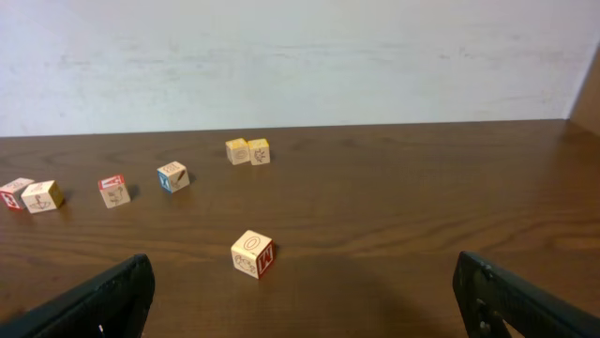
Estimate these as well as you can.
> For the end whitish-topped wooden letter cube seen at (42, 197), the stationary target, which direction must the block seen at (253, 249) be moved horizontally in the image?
Left
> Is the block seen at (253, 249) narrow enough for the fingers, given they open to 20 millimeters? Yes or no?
No
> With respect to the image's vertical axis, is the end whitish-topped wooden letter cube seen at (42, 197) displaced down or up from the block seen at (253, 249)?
Up
